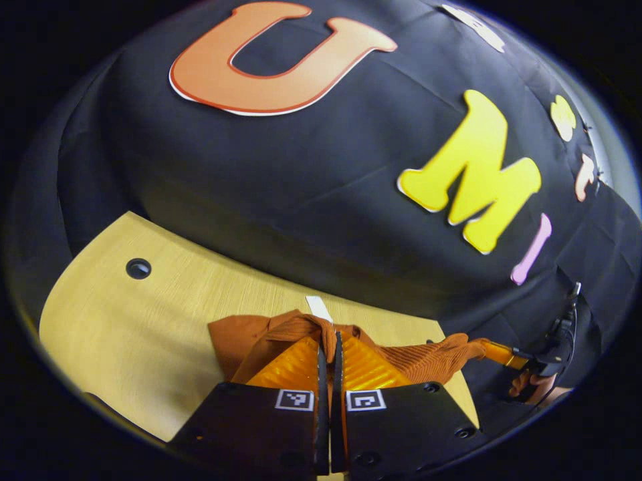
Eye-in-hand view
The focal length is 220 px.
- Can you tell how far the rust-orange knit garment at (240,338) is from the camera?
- 13.3 in
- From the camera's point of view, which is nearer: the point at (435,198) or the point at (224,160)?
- the point at (224,160)
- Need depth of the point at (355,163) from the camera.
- 12.9 in
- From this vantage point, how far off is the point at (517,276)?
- 21.7 in
